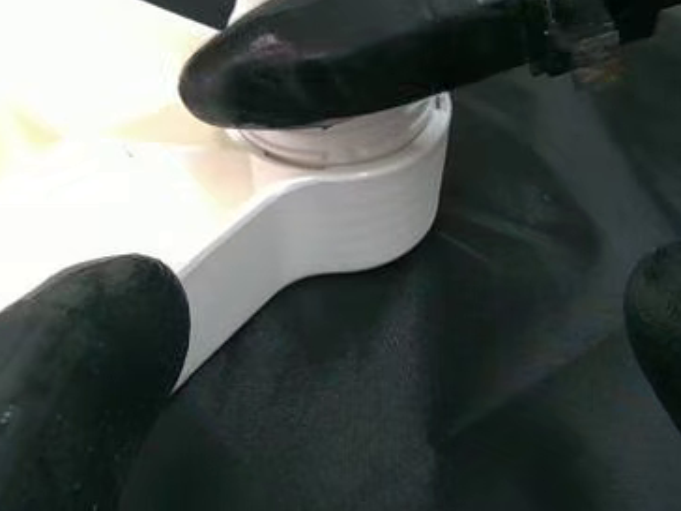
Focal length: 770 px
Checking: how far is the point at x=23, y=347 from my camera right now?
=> Looks like 7.0 centimeters.
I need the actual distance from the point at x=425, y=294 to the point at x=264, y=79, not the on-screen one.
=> Roughly 7.1 centimeters.
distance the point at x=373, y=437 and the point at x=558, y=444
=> Looks like 3.6 centimeters.
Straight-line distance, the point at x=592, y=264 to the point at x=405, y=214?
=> Roughly 4.8 centimeters.
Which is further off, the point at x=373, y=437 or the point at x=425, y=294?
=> The point at x=425, y=294.
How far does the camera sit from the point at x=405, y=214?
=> It's roughly 16.8 centimeters from the lens.
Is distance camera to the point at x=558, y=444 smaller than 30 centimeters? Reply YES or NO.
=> YES.
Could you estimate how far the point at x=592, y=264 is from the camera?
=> Its depth is about 17.9 centimeters.
